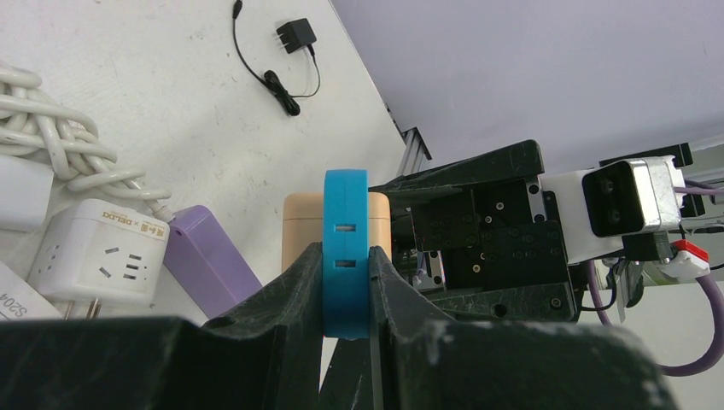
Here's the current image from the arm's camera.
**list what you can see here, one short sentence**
I can see black gripper fingers, a blue and beige object, a purple block, white plug adapters, a bundled white cable, a black power adapter with its cord, and part of a robot arm.

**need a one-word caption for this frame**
Gripping

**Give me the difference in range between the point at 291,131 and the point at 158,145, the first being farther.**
About 159 mm further away.

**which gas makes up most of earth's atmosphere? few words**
Nitrogen, about 78%

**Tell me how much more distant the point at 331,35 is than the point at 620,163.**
The point at 331,35 sits 421 mm further back.

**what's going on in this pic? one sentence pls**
A black gripper holds a blue and beige object above a white table with power adapters and cables on it, with part of a robot arm in view to the right.

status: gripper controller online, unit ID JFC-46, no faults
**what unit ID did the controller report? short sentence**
The controller reported unit ID JFC-46.

